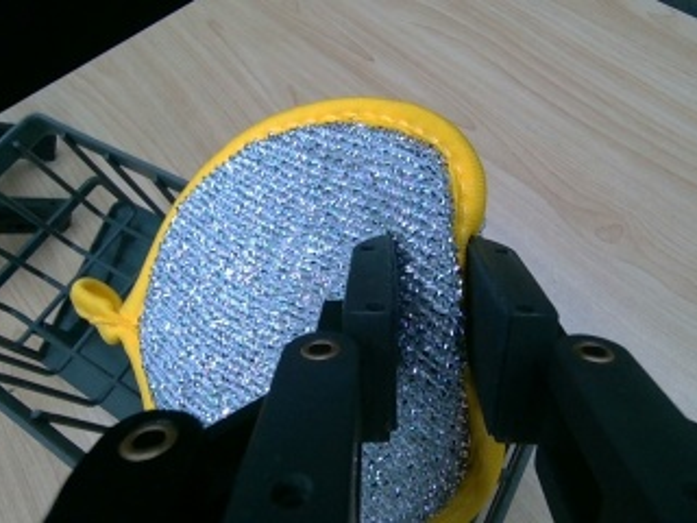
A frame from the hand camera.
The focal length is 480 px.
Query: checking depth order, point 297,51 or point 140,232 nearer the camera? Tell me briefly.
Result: For point 297,51 versus point 140,232, closer to the camera is point 140,232.
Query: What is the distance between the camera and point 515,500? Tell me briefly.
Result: The camera is separated from point 515,500 by 19.3 cm.
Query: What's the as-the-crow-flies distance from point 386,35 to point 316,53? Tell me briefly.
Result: From point 386,35 to point 316,53 it is 5.4 cm.
